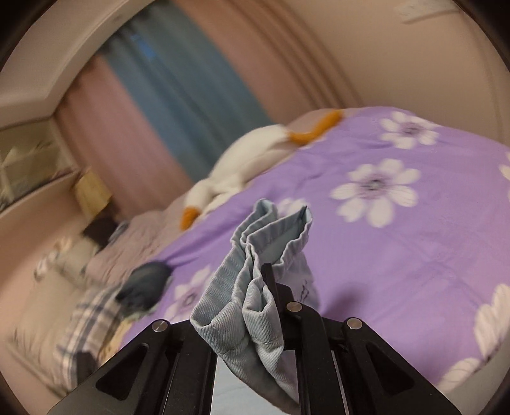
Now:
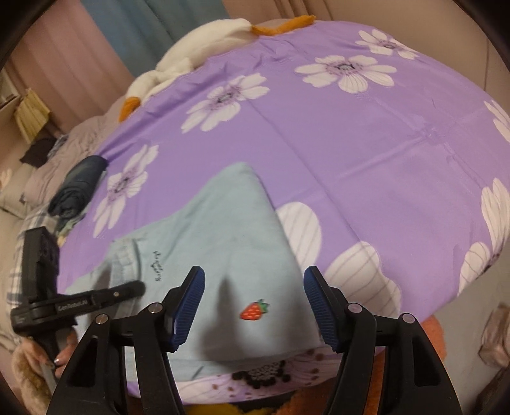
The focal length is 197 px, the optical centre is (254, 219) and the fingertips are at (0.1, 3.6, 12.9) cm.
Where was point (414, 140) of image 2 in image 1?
[424, 278]
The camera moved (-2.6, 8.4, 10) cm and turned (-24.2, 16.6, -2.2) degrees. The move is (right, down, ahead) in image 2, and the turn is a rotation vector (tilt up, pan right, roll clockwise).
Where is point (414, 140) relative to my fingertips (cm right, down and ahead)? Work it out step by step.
Match in image 1: (424, 278)
Lens distortion: too large to triangulate
Depth: about 15.8 cm
Right of the camera: about 18.5 cm
Down from the camera: about -9.2 cm
Offset = (right, down, depth) - fingertips = (18.5, -9.2, 15.8) - (0.1, 3.6, 12.9) = (18.4, -12.8, 2.9) cm
Would the fingertips close on that exact spot? no
